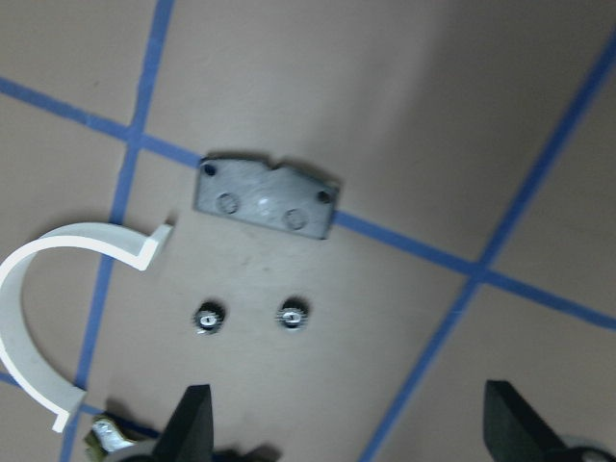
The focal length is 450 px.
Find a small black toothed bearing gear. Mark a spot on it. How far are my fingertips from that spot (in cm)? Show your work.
Where the fingertips would meet: at (345, 392), depth ~ 16.0 cm
Small black toothed bearing gear: at (208, 318), depth ~ 35.1 cm
Ahead = object depth - fingertip depth = 35.1 - 16.0 = 19.1 cm
Right of the fingertips ~ -9.4 cm
Down from the fingertips ~ 1.1 cm
Distance = sqrt(ahead**2 + right**2 + down**2) = sqrt(19.1**2 + (-9.4)**2 + 1.1**2) = 21.3 cm
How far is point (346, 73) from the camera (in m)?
0.292
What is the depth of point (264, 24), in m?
0.286
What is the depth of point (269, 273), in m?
0.340
